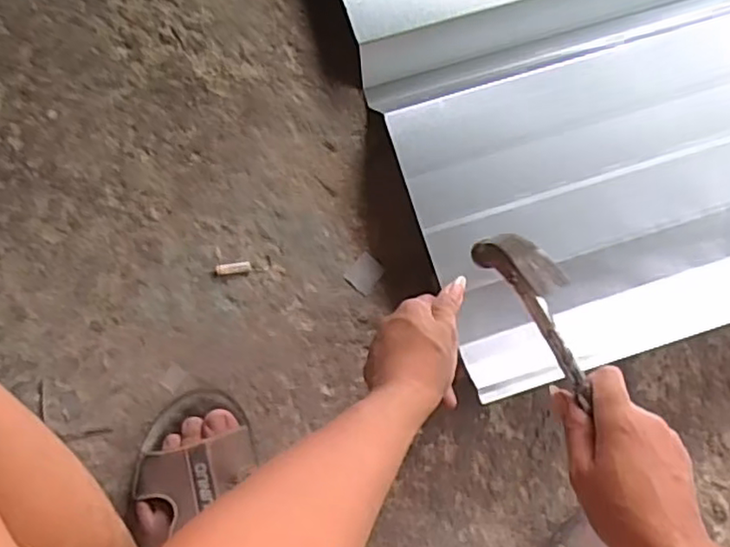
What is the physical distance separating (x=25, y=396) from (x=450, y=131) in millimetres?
439

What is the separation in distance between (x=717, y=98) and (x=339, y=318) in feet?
1.344

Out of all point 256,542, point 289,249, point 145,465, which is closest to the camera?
point 256,542

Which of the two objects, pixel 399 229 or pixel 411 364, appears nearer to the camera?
pixel 411 364

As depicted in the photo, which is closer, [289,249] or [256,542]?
[256,542]

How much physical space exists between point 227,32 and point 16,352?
35.3cm

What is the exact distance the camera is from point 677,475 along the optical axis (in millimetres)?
430

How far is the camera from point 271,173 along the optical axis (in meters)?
0.623

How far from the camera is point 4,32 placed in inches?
24.76

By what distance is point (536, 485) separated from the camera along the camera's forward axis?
59.9 cm

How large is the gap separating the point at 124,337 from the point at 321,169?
0.237 m

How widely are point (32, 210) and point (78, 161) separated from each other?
0.201 feet

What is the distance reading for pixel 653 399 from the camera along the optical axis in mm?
611

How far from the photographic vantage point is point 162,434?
22.16 inches

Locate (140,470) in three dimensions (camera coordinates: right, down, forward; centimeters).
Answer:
(-18.8, 16.5, 55.3)

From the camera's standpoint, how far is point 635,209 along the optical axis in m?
0.596

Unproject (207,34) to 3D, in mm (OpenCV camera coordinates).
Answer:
(-151, -230, 634)

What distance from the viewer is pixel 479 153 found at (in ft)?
1.975

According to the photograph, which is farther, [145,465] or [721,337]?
[721,337]

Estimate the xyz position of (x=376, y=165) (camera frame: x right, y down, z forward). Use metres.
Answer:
(0.011, -0.103, 0.630)

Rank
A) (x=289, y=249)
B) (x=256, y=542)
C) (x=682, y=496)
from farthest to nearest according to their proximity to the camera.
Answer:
1. (x=289, y=249)
2. (x=682, y=496)
3. (x=256, y=542)

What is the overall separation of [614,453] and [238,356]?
1.063 feet

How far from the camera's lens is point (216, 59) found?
629 millimetres
